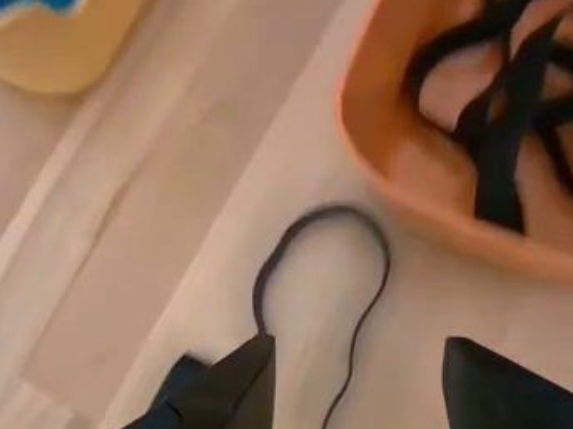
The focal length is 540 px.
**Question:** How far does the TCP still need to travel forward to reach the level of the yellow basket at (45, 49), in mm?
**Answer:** About 148 mm

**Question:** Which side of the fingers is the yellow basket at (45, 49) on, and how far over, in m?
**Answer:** 0.117 m to the left

